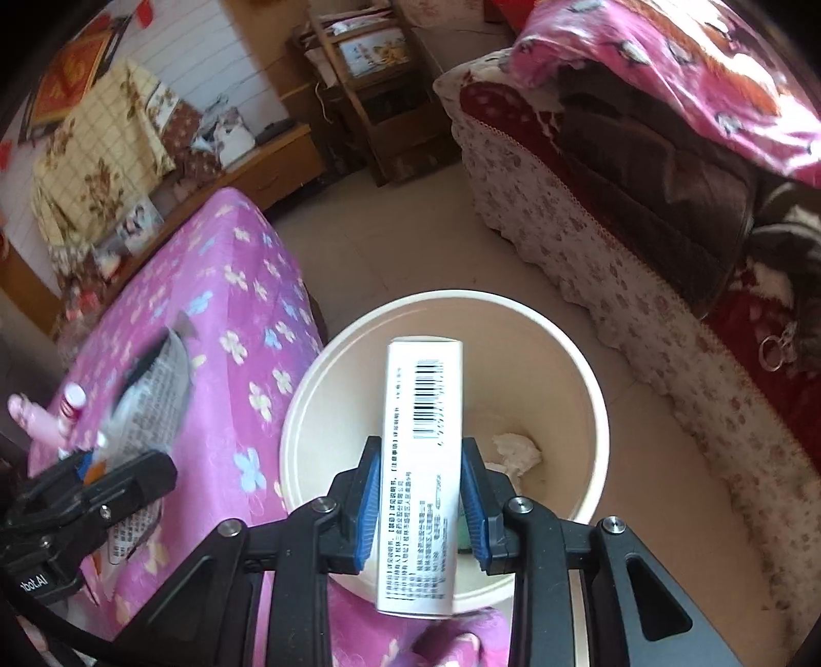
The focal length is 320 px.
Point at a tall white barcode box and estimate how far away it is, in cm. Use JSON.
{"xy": [421, 462], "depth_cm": 9.5}
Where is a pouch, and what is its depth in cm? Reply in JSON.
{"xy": [149, 405], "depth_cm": 21.6}
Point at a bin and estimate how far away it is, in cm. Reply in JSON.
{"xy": [564, 359], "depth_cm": 22.1}
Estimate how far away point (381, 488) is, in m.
0.094
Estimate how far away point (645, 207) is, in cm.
23.5
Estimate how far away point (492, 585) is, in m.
0.160
